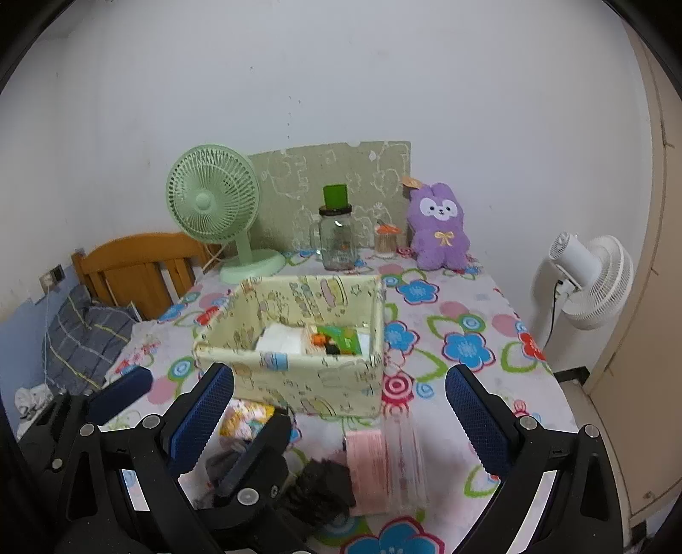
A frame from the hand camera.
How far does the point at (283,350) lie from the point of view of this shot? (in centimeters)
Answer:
approximately 32.2 cm
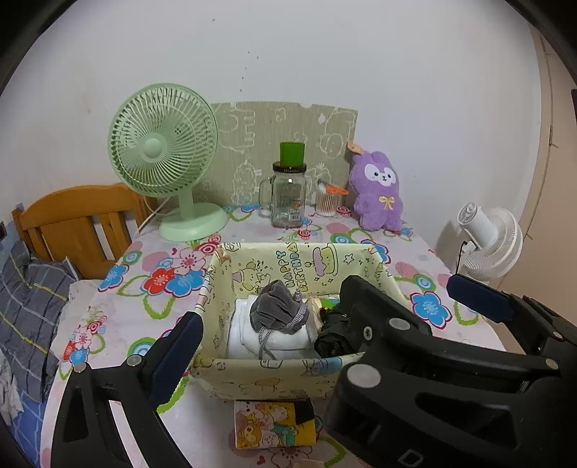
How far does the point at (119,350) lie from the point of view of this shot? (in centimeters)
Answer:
approximately 21.0 cm
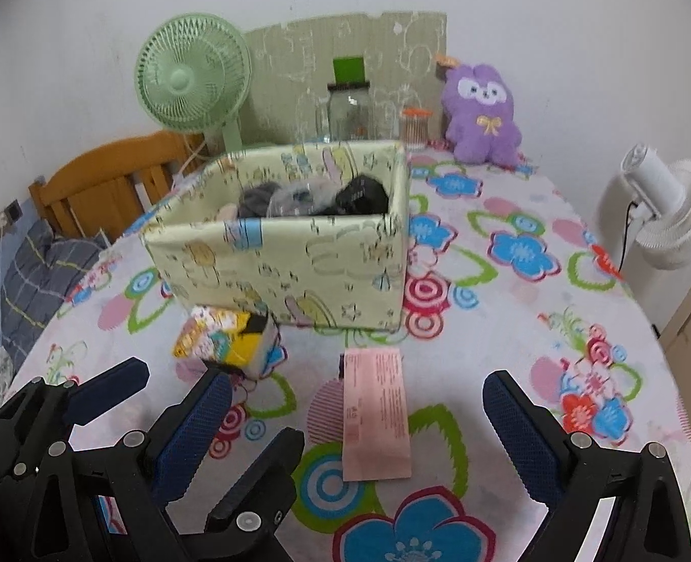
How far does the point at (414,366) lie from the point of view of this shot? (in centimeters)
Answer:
approximately 20.7 cm
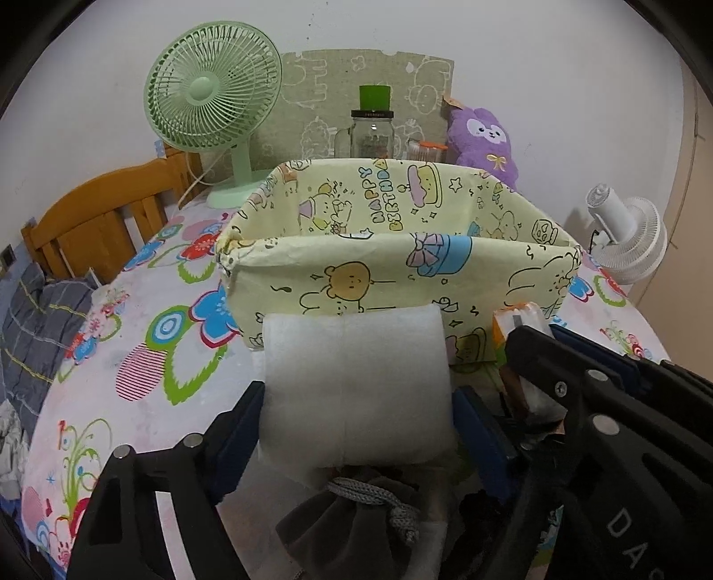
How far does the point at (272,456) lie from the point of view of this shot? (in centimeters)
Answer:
approximately 9.6 cm
